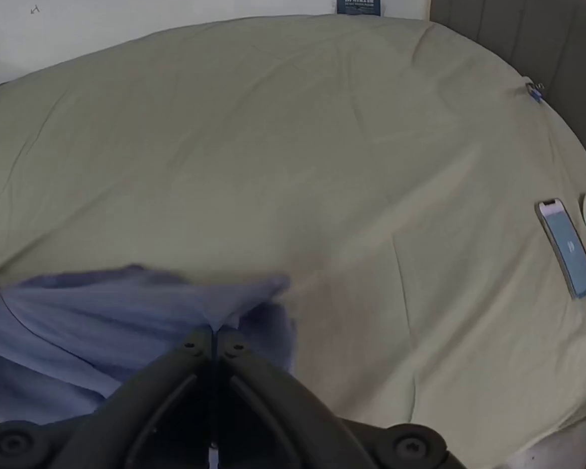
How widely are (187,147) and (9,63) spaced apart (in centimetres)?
132.2

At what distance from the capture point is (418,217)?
0.306 metres

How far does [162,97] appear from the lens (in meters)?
0.442

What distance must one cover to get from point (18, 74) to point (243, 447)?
159.8 centimetres

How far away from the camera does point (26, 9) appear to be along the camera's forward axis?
0.520 metres

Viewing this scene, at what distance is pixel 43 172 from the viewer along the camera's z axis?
333 mm

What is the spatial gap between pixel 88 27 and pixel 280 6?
2.488 feet

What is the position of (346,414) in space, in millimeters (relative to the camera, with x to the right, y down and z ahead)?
(50, 142, 201)

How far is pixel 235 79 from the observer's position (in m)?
0.471

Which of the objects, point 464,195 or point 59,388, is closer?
point 59,388

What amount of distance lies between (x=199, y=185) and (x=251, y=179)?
0.062 m

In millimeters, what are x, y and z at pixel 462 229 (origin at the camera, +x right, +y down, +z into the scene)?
(197, -1, 299)

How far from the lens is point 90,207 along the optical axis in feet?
0.978

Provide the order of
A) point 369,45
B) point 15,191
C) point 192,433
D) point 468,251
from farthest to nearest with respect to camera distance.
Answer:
point 369,45 > point 15,191 > point 468,251 > point 192,433

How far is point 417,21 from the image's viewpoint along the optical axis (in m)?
0.744

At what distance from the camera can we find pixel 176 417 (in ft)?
0.214

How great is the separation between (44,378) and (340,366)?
0.259 metres

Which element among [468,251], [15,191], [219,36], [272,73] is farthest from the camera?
[219,36]

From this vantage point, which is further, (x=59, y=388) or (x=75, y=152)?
(x=75, y=152)

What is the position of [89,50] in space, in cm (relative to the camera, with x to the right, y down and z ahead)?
(-78.3, -75.2, 77.4)

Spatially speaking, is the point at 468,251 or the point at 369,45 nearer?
the point at 468,251

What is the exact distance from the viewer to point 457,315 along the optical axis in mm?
247

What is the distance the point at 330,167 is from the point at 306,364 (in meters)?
0.224
